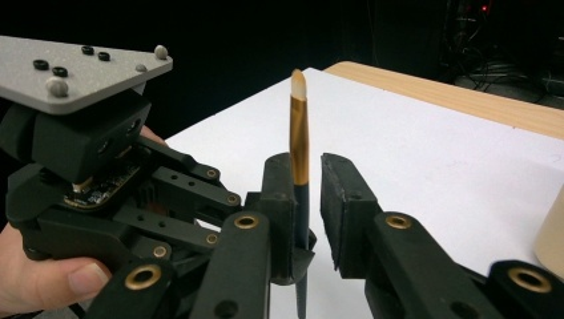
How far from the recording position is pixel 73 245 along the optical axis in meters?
0.12

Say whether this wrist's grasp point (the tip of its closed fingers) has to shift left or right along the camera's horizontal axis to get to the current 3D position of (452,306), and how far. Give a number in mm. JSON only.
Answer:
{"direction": "right", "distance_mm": 17}

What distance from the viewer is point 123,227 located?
4.71 inches

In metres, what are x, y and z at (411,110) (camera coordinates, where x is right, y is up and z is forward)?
(0.198, 0.074, 0.436)

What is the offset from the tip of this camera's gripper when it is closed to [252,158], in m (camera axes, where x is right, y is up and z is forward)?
(-0.051, 0.010, 0.313)

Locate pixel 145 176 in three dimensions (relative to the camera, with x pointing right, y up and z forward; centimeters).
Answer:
(-7.2, -0.9, 15.3)

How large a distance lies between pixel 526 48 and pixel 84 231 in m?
1.97

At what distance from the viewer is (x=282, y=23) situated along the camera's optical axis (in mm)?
1354

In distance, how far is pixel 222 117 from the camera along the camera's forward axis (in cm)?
53.9

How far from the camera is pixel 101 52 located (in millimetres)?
123

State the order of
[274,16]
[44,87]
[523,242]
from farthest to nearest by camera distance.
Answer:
[274,16] → [523,242] → [44,87]

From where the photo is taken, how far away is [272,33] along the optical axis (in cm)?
133.8

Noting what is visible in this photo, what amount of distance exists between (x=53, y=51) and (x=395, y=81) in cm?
54.9

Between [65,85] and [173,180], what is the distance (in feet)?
0.23

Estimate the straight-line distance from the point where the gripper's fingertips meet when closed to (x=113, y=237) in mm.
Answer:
80

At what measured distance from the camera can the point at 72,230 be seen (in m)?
0.12

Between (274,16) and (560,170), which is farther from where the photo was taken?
(274,16)

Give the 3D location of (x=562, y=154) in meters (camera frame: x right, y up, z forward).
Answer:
(0.304, 0.005, 0.311)

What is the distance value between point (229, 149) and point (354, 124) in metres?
0.20

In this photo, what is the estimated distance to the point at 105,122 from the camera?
0.12 meters

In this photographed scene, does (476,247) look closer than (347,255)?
No

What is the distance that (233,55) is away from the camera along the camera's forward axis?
1239mm

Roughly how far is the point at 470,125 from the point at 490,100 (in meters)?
0.11

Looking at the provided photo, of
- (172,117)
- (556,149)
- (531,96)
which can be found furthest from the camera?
(531,96)

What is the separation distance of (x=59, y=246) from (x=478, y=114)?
1.649 feet

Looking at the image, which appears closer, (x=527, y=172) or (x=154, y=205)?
(x=154, y=205)

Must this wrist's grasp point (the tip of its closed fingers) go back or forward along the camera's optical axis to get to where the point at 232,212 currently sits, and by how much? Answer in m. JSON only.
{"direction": "forward", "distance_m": 0.040}
